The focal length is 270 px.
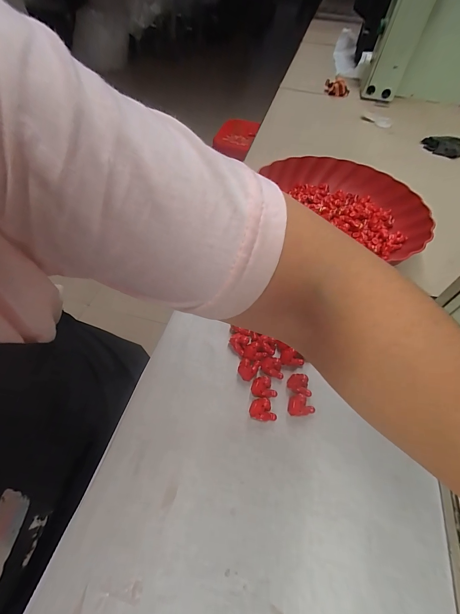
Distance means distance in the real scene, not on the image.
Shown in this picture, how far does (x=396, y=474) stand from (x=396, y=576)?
0.064 m

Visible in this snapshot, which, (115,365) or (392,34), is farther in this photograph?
(392,34)

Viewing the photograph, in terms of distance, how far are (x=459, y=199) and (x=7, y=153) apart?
80.2cm

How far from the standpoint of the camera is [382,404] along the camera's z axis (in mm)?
146

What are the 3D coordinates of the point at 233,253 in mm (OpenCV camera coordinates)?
(2, -24, 121)

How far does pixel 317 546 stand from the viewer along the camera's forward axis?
0.194m

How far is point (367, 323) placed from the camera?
131 millimetres

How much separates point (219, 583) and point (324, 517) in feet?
0.280

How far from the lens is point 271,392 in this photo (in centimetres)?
25.6

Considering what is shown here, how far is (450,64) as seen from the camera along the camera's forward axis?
700 mm

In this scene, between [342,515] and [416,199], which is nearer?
[342,515]

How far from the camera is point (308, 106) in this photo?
0.873m

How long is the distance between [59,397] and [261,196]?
268 millimetres

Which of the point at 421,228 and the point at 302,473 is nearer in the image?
the point at 302,473

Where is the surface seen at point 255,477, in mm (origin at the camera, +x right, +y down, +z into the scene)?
(20, 135, 215)

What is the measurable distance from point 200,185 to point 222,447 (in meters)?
0.205

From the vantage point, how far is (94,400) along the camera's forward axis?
28.5cm

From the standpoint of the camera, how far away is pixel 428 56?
67.3 cm

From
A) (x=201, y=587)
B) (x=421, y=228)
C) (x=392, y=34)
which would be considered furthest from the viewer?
(x=392, y=34)

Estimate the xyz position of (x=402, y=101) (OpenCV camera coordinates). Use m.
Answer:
(0.492, -0.586, 0.776)

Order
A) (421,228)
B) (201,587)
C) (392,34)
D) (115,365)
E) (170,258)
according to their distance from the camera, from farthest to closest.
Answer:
(392,34), (421,228), (115,365), (201,587), (170,258)

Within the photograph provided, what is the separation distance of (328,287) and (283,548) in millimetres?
190

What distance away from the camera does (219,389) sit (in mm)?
261
